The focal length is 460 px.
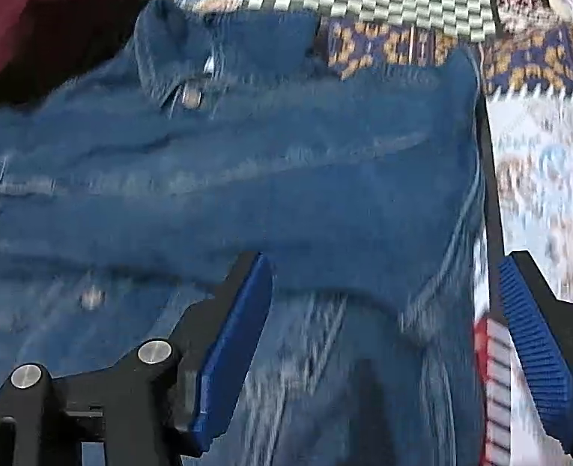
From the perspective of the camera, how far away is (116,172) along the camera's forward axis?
0.373 m

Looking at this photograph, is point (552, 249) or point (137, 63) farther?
point (137, 63)

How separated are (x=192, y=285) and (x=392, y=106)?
0.606 feet

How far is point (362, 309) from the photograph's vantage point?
0.209 m

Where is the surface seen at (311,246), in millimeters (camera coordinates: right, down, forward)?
(13, 7, 245)

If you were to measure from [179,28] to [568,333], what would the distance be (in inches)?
16.87

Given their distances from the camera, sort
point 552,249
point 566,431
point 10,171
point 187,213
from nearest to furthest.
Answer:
point 566,431, point 552,249, point 187,213, point 10,171

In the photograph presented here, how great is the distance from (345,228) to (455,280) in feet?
0.215

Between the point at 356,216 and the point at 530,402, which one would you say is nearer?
the point at 530,402

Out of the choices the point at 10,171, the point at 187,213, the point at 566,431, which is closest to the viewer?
the point at 566,431

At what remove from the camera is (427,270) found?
21.4 cm

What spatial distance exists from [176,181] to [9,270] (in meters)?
0.163

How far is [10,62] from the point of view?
403 mm

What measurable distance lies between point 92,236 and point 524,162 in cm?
30.8

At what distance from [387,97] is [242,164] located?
0.390ft

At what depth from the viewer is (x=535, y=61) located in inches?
12.03

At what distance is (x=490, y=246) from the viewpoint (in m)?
0.232

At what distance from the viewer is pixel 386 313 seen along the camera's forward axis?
0.205m

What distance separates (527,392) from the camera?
0.182 meters

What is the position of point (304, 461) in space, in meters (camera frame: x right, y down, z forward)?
(0.003, 0.097, 0.181)

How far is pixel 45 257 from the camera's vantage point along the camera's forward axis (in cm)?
33.0

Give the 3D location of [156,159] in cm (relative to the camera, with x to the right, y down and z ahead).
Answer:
(-10.9, -5.7, 37.2)

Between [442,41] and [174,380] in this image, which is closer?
[174,380]
